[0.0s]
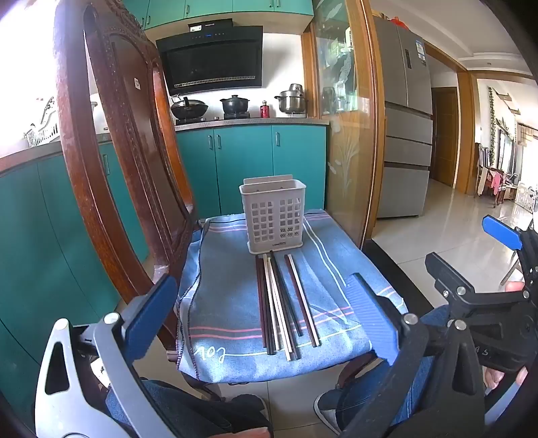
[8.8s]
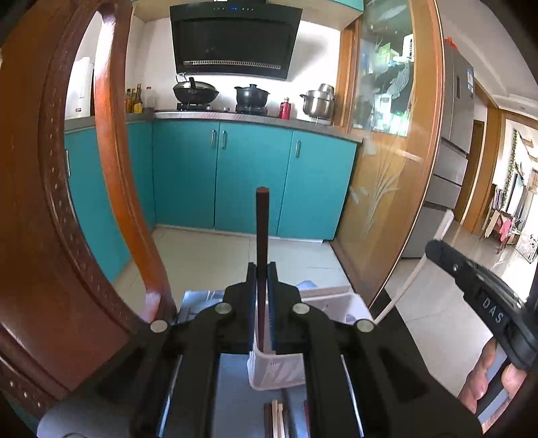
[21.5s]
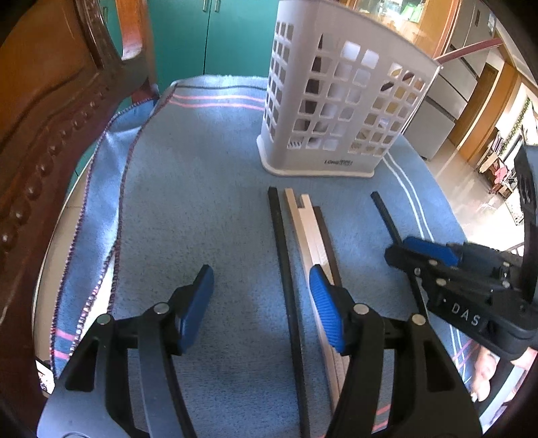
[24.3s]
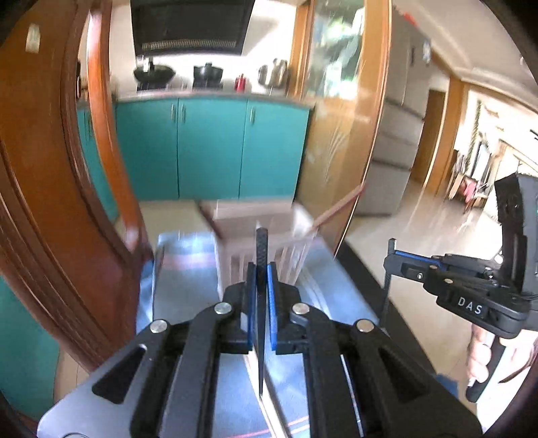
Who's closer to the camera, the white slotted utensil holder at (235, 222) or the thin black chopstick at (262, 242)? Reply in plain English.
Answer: That's the thin black chopstick.
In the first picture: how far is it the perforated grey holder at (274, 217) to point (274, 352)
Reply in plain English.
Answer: Best guess: 287 mm.
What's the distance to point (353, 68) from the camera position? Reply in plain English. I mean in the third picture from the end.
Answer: Around 1160 mm.
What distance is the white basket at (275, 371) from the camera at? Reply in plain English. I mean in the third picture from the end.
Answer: Estimated at 191 mm.
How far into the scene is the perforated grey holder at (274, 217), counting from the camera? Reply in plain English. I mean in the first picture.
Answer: It's roughly 463 mm from the lens.
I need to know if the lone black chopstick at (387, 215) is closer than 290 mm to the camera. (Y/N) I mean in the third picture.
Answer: Y
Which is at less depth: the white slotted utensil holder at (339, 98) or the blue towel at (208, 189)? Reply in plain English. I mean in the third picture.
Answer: The white slotted utensil holder.
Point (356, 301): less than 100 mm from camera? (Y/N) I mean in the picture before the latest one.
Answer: N
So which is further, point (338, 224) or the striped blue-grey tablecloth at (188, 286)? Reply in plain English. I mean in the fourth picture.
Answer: Point (338, 224).
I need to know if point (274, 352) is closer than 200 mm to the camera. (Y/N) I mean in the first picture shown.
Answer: N
